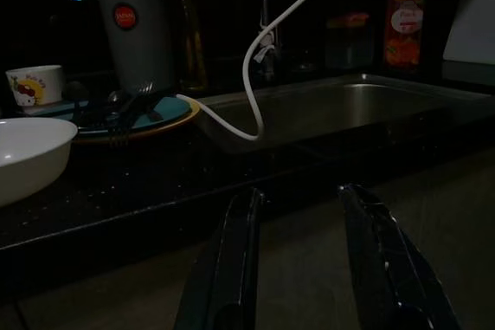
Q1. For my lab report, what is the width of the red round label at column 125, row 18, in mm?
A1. 39 mm

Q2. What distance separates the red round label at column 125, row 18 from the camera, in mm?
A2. 619 mm

